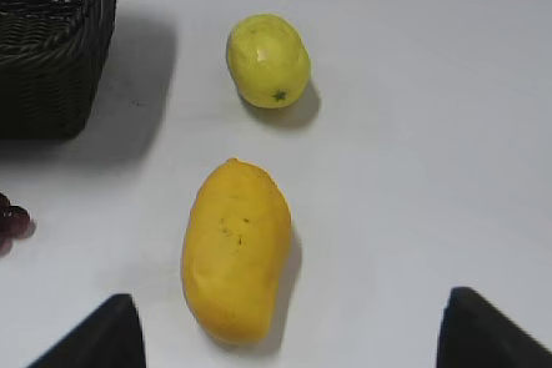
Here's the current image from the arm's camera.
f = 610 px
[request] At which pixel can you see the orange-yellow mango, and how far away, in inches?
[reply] (235, 248), 12 inches
